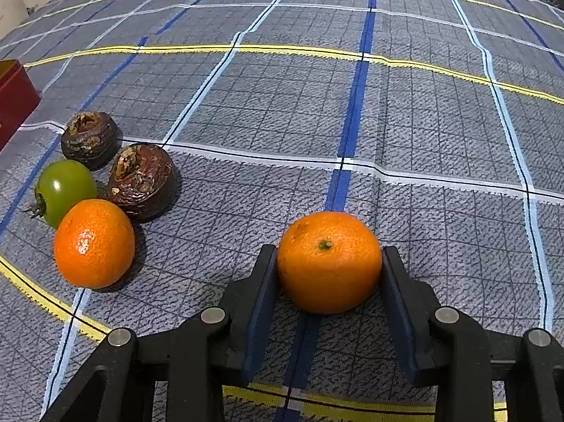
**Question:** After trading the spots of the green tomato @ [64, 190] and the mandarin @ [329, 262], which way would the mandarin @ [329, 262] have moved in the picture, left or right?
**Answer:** Left.

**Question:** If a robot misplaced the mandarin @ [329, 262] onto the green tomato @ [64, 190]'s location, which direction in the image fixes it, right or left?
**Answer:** Right.

